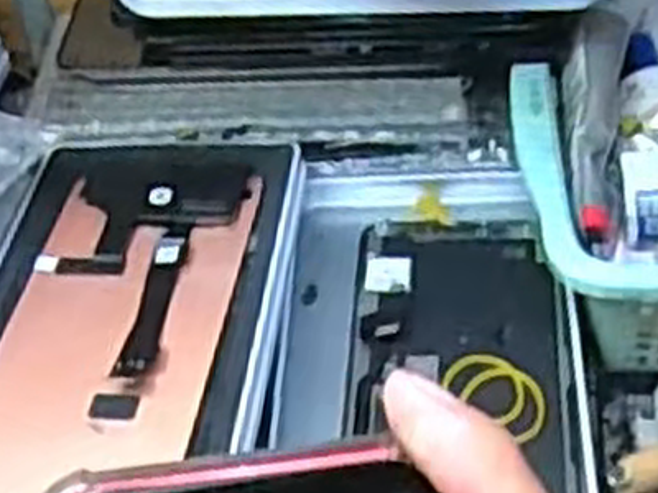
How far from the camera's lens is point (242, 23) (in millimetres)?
484

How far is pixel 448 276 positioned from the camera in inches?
18.30

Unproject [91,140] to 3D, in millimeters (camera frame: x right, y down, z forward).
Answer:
(-89, -40, 483)

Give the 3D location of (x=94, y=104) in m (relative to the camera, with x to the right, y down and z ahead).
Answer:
(-0.091, -0.055, 0.503)

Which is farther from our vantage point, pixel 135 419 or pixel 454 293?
pixel 454 293

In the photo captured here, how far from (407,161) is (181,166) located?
92mm

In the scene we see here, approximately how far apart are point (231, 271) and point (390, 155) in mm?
105

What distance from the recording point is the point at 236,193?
1.518 ft

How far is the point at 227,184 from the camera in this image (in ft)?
1.527

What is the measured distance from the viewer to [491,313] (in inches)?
17.75

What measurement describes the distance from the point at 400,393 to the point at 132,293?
0.686ft

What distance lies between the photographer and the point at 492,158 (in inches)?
19.81

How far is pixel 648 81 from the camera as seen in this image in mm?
499

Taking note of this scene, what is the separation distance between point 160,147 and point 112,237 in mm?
48

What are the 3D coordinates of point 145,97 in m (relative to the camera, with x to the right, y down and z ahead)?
(-0.072, -0.058, 0.507)

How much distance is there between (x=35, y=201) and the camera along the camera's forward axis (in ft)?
1.537

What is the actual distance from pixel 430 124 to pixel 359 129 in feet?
0.088

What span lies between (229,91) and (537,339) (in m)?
0.155

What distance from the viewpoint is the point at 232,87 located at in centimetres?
50.4
